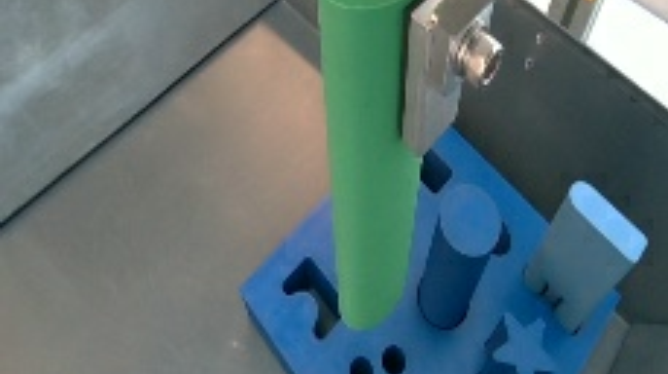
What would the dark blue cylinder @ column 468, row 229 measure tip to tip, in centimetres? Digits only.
10.2
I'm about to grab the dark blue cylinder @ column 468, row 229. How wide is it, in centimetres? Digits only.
3.9
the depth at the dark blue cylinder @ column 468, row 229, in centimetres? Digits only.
29.4
